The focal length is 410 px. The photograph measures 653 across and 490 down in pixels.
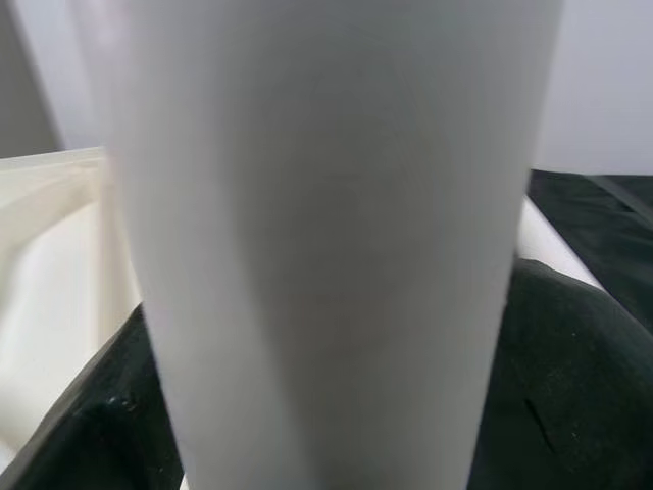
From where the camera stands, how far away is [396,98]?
0.217 feet

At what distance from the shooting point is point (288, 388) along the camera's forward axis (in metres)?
0.060

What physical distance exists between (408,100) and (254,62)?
2.7 centimetres

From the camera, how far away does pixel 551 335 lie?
67 millimetres

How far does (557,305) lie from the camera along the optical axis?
6.6 centimetres

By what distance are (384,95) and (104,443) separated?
0.067 meters

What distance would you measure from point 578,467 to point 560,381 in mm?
12

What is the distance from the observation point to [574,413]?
63 millimetres

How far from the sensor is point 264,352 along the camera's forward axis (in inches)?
2.36

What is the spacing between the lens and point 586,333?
0.062 metres

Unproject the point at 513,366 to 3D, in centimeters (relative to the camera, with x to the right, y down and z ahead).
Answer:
(3.4, 2.3, 7.3)

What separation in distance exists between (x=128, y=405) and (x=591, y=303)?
72mm

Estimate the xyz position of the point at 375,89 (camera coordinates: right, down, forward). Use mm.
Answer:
(8, -23, 62)

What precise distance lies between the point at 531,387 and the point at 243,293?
0.169 feet

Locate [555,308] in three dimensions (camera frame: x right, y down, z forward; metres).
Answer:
(0.037, 0.011, 0.066)

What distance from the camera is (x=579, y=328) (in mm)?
63

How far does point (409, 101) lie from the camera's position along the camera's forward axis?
6.9 cm

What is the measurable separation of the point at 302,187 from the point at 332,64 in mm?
18
